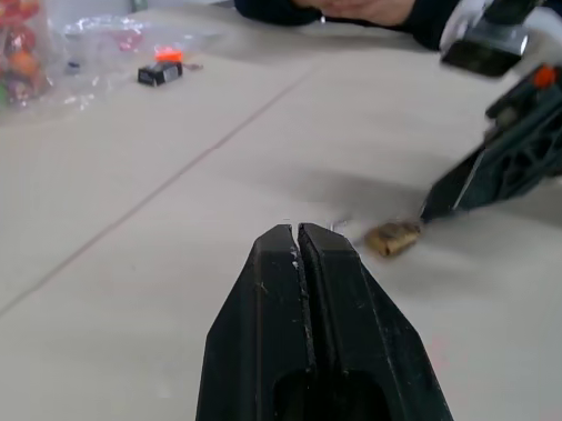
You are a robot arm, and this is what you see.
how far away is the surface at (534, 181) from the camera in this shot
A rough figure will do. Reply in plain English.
Close to 24 centimeters.
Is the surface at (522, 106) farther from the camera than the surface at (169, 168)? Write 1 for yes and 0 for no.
0
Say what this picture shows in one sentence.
A closed dark gripper points over a pale tabletop, with a small brassy object near another dark gripper-like device on the right.
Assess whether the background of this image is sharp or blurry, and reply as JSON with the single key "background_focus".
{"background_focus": "blurry"}
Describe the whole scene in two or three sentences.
A pale table with a thin reddish line across it fills most of the view, and a dark gripper's closed jaws are in the foreground. To the right, the tip of another dark device is beside a small gold-brown object. Farther back are a clear plastic bag with colourful contents, a small black and orange item, and a person's hands at the table's edge.
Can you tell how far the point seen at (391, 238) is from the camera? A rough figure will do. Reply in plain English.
I'd estimate 27 centimeters.
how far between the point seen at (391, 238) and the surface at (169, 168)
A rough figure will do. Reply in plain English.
18 centimeters or so.
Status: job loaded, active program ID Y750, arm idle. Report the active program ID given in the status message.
Y750
